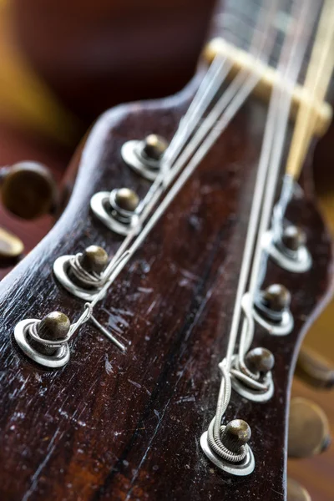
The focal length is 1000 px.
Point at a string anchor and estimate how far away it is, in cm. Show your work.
Location: (45, 339)
Opposite edges: (17, 324), (69, 353)
Size in pixels = √((69 - 17)² + (353 - 324)²) = 60 px
Real size ≈ 1.2 cm
Distance from the camera = focal length × real size / size in pixels = 1000 × 1.2 / 60 = 20.0 cm
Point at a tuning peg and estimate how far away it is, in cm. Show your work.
Location: (307, 428)
Opposite edges: (305, 398), (309, 456)
Size in pixels = √((309 - 305)² + (456 - 398)²) = 58 px
Real size ≈ 1.4 cm
Distance from the camera = focal length × real size / size in pixels = 1000 × 1.4 / 58 = 24.1 cm
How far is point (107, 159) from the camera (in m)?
0.26
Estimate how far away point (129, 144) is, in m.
0.27
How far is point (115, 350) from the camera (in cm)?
21.1
